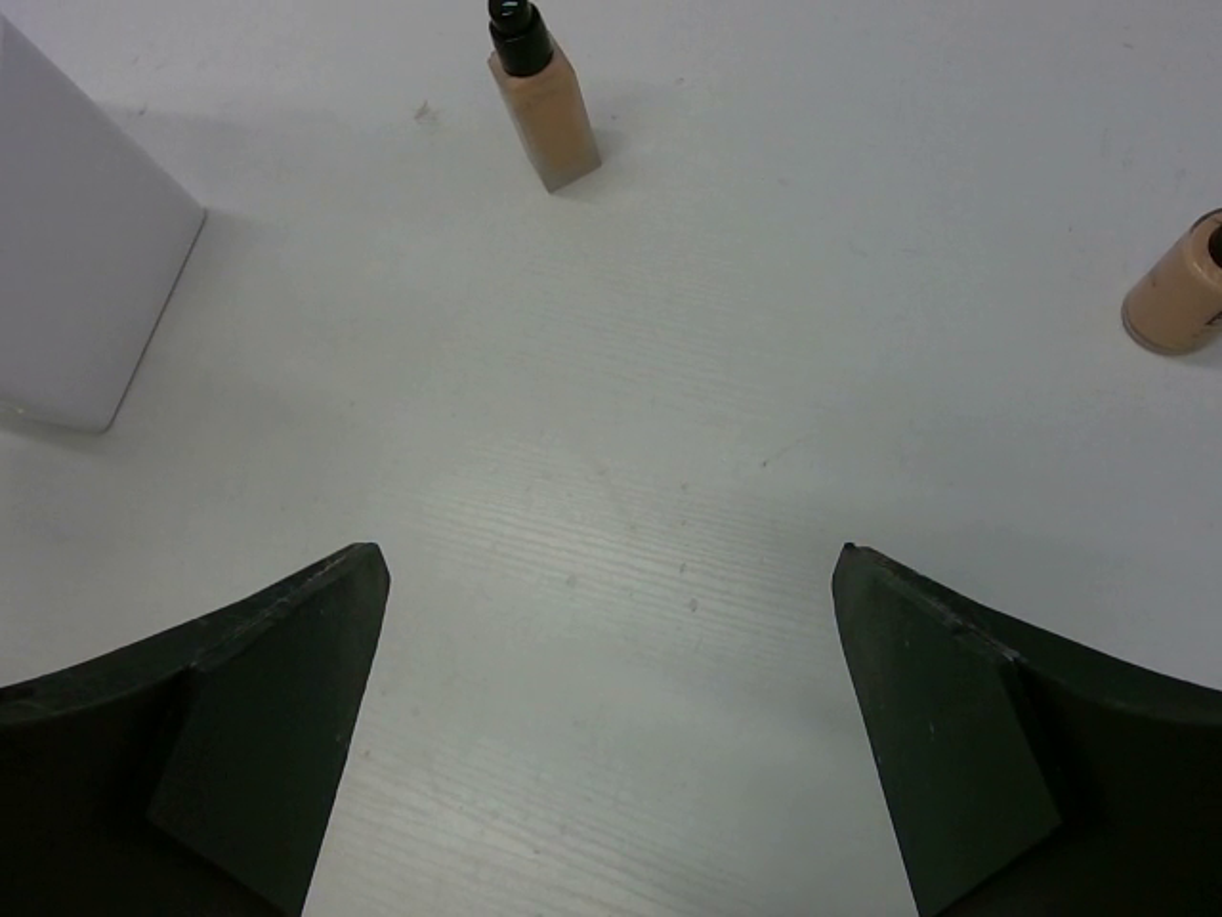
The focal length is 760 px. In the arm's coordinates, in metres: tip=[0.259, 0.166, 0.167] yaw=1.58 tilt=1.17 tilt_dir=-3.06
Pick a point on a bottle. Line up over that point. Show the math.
Bottle: at (531, 71)
Where the gripper would land: (685, 629)
Offset right in the picture ≈ -0.049 m
Offset up in the picture ≈ 0.225 m
Picture right, in the arm's axes = (cos(yaw), sin(yaw)) = (cos(1.58), sin(1.58)) = (-0.009, 1.000)
Picture up, in the arm's axes = (-sin(yaw), cos(yaw)) = (-1.000, -0.009)
Move = offset right × picture right + offset up × picture up = -0.049 × (-0.009, 1.000) + 0.225 × (-1.000, -0.009) = (-0.225, -0.051) m
Target = tip + move = (0.259, 0.166) + (-0.225, -0.051) = (0.034, 0.115) m
Length of the move = √((-0.225)² + (-0.051)²) = 0.231 m
Lined up before the move (within 0.02 m)? 0.231 ≥ 0.02, so no
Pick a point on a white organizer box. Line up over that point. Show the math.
White organizer box: at (100, 228)
Where the gripper would land: (685, 629)
Offset right in the picture ≈ -0.268 m
Offset up in the picture ≈ 0.188 m
Picture right, in the arm's axes = (cos(yaw), sin(yaw)) = (cos(1.58), sin(1.58)) = (-0.009, 1.000)
Picture up, in the arm's axes = (-sin(yaw), cos(yaw)) = (-1.000, -0.009)
Move = offset right × picture right + offset up × picture up = -0.268 × (-0.009, 1.000) + 0.188 × (-1.000, -0.009) = (-0.186, -0.270) m
Target = tip + move = (0.259, 0.166) + (-0.186, -0.270) = (0.073, -0.104) m
Length of the move = √((-0.186)² + (-0.270)²) = 0.328 m
Lined up before the move (within 0.02 m)? 0.328 ≥ 0.02, so no
